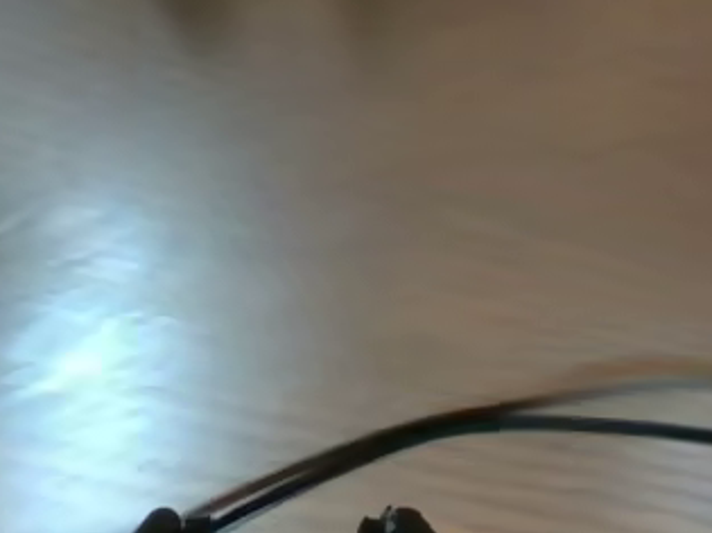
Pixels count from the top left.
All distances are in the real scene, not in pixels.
The estimated distance from the spot at pixel column 631, row 482 to the spot at pixel column 636, row 249 is 9.0 cm.
The estimated distance from the spot at pixel column 692, row 129 to the spot at pixel column 665, row 486 is 12.7 cm.
The estimated distance from the spot at pixel column 32, row 163 to the spot at pixel column 358, row 30 is 6.8 cm.
Measured from the camera, the spot at pixel column 692, row 129 is 17.9 cm away.
Of the spot at pixel column 358, row 30 and the spot at pixel column 493, row 324, the one sitting further away is the spot at pixel column 493, row 324.
